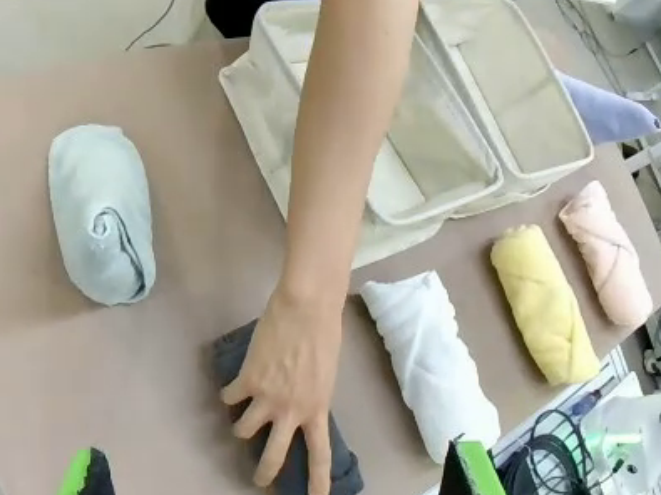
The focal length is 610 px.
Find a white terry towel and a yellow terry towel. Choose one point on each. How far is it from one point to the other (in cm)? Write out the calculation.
White terry towel: pixel (410, 310), depth ≈ 62.5 cm
Yellow terry towel: pixel (541, 296), depth ≈ 72.8 cm
Offset across the image ≈ 20.5 cm
Depth offset = 72.8 − 62.5 = 10.3 cm
Total distance = √(offset across the image² + depth offset²) = √(20.5² + 10.3²) = 22.9 cm
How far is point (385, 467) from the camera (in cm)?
64.4
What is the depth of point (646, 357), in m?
2.389
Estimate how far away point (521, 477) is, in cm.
88.4
